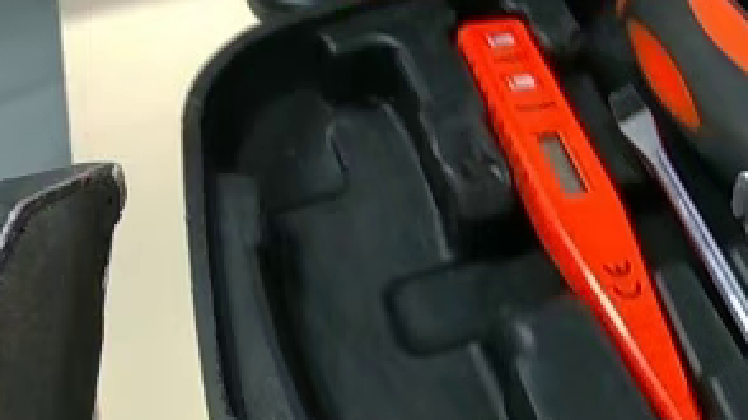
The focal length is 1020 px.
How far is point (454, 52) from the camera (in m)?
0.235
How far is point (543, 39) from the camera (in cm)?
23.5
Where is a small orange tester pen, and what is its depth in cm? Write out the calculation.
Position in the image: (571, 199)
Edges: (561, 270), (634, 234)
Size in the image = sqrt((634 - 561)^2 + (270 - 234)^2) = 81 px
Physical size ≈ 1.6 cm
Depth = focal length * physical size / size in the image = 1020 * 1.6 / 81 = 20.1 cm
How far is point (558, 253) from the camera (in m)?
0.202
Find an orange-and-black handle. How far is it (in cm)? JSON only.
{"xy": [708, 59], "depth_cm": 21.5}
